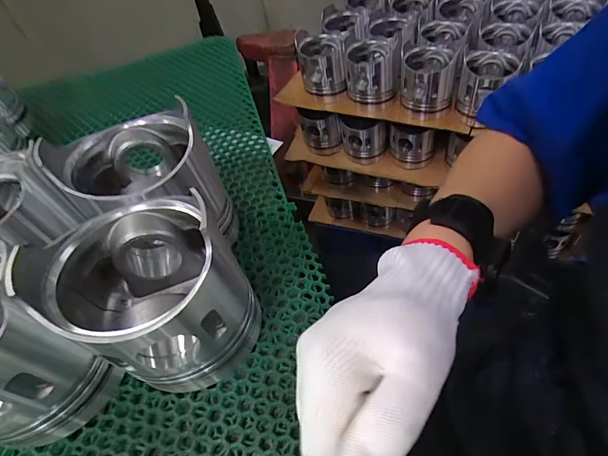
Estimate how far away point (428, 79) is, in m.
0.657
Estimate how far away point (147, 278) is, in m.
0.198
